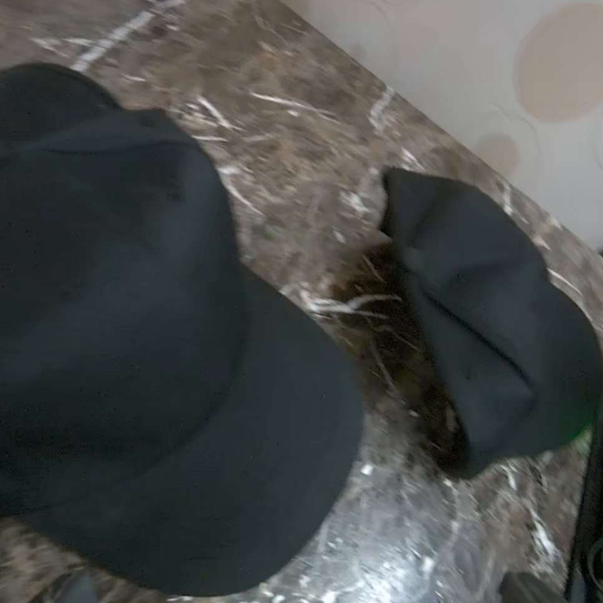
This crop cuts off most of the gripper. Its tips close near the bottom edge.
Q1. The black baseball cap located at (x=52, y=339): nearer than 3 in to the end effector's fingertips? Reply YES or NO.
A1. NO

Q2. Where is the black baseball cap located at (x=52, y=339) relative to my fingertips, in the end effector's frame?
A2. left 3.2 in, up 1.1 in, forward 2.6 in

